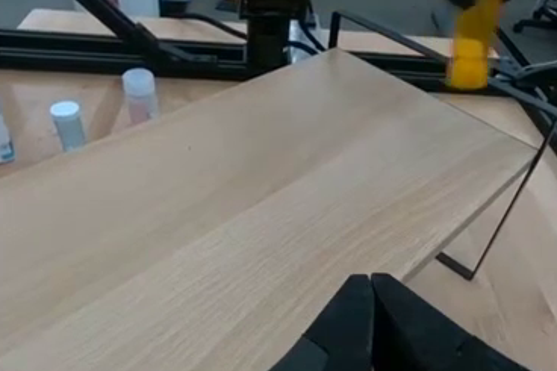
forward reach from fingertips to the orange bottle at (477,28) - 18.9 cm
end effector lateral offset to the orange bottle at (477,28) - right: 7.6 cm
